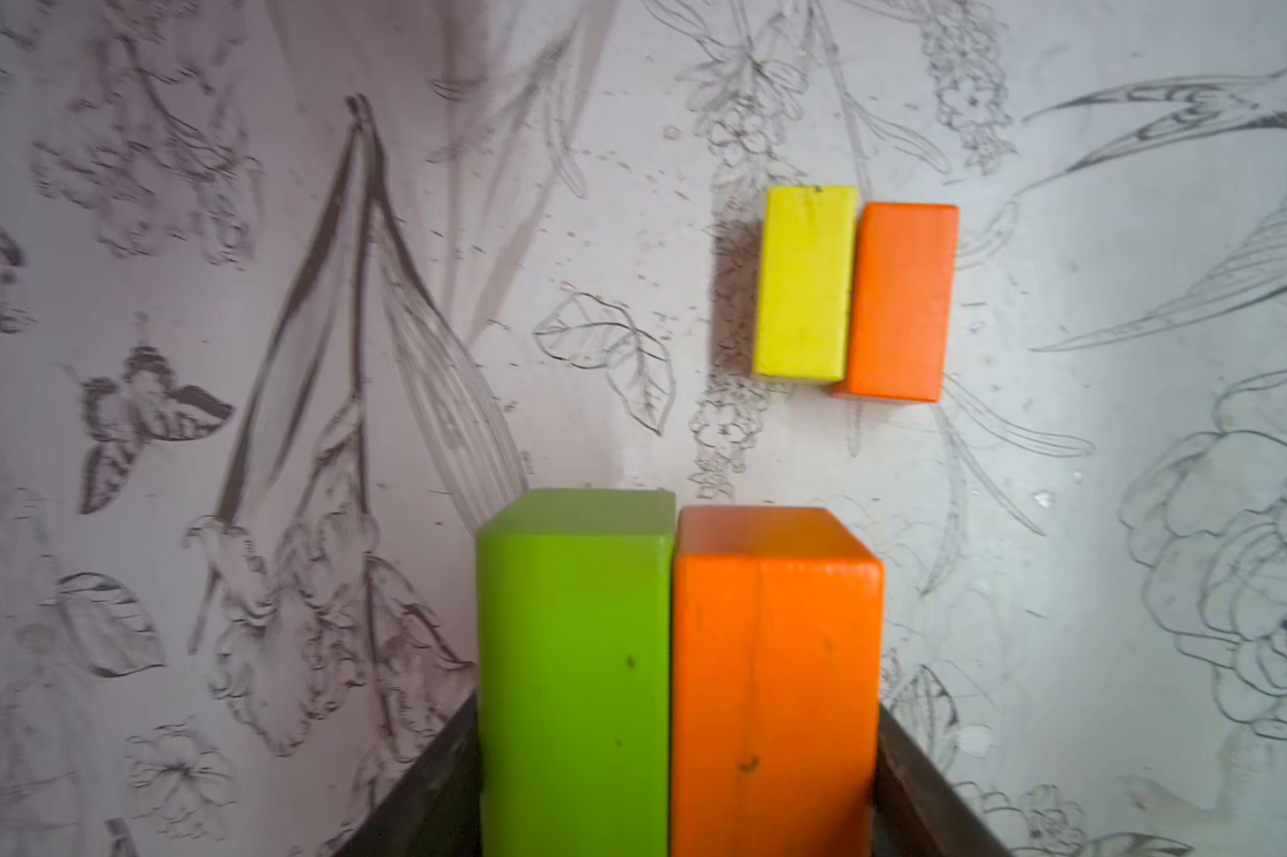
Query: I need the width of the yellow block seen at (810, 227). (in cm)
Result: About 3.0 centimeters.
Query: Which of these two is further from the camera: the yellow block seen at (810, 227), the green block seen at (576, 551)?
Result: The yellow block is more distant.
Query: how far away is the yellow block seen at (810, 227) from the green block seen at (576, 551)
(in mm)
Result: That's roughly 137 millimeters.
